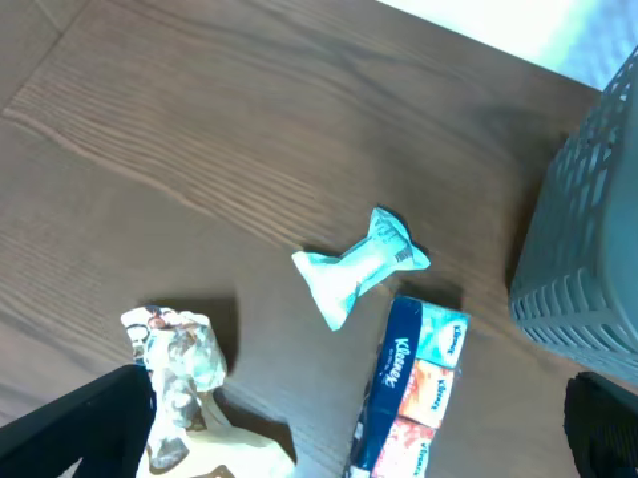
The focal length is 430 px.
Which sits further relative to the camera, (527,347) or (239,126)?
(239,126)

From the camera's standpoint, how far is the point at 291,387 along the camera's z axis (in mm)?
443

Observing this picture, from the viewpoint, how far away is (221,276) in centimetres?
47.7

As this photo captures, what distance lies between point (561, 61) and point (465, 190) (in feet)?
0.688

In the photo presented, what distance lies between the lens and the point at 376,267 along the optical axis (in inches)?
16.95

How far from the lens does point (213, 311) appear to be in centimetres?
46.8

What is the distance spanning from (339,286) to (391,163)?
0.166 metres

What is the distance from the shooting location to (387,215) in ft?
1.517

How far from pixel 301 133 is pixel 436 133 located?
16.2 centimetres

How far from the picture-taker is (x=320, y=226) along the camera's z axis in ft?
1.594

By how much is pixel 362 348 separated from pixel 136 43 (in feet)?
1.531

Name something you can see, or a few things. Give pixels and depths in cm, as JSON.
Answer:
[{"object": "long Kleenex tissue pack", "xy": [412, 385], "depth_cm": 38.0}, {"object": "teal twisted packet", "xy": [359, 266], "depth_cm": 42.8}, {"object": "crumpled beige packet", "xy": [177, 372], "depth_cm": 40.0}]

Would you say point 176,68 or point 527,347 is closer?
point 527,347

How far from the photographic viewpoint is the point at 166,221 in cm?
49.7

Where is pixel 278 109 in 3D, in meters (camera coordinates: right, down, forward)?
(-0.048, -0.156, 0.527)

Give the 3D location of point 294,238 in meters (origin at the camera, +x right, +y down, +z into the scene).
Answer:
(-0.026, -0.001, 0.484)

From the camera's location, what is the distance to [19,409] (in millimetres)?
453

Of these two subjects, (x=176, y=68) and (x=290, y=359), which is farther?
(x=176, y=68)
